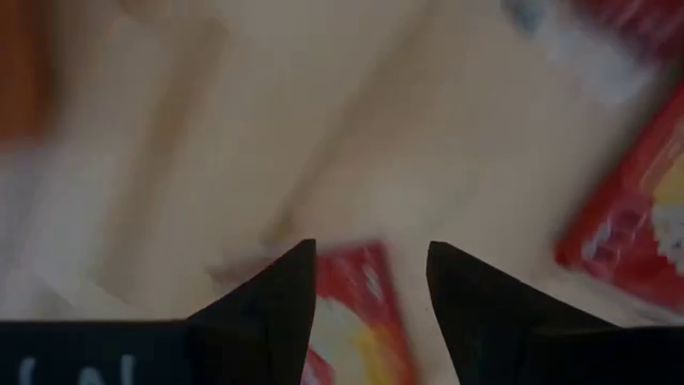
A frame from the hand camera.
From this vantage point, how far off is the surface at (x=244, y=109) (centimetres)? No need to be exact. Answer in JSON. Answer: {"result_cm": 17}
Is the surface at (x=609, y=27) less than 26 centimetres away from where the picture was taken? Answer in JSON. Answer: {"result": true}
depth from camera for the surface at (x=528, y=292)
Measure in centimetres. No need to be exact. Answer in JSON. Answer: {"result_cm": 7}
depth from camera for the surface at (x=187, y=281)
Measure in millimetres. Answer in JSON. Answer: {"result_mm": 213}
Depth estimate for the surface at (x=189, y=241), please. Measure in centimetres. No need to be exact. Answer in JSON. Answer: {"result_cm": 20}
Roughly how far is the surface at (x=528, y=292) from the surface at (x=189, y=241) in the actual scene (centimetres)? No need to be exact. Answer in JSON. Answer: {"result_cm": 18}
